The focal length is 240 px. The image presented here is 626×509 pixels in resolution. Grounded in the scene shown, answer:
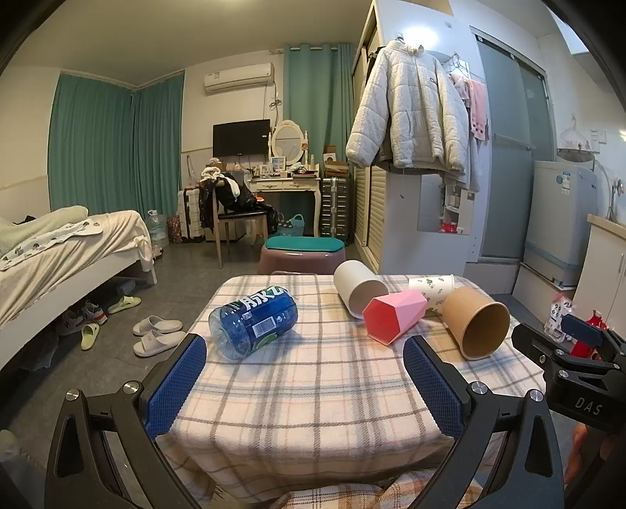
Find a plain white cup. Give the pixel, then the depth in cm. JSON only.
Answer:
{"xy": [360, 288], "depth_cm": 35.5}

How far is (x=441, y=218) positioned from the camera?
131.1 cm

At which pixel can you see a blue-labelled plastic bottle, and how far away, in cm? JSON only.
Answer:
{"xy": [254, 323], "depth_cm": 28.2}

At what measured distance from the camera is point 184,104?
2.437 m

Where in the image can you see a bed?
[67, 255]

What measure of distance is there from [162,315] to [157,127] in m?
2.995

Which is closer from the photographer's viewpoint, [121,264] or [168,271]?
[121,264]

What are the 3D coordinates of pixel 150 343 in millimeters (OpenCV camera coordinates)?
(-722, 356, 922)

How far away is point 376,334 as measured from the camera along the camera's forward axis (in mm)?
322

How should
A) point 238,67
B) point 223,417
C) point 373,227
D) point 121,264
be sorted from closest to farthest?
1. point 223,417
2. point 121,264
3. point 373,227
4. point 238,67

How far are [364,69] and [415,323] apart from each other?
2.156 metres

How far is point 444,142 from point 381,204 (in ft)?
2.159

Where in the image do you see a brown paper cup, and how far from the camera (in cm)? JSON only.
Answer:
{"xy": [475, 323], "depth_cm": 30.4}

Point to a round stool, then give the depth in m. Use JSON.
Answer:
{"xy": [301, 255], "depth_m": 0.848}

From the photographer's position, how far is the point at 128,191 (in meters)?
2.812

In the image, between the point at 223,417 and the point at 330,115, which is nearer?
the point at 223,417

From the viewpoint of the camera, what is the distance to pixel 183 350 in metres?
0.088

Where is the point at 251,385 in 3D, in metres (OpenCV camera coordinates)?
(-0.060, 0.134, 0.248)

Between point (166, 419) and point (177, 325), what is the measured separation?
4.093 feet

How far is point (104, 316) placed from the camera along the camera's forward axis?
1093 mm

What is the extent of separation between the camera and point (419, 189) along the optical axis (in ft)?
3.878

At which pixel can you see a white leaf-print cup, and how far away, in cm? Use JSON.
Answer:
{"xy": [432, 290], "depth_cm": 35.4}

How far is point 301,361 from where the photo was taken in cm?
28.8
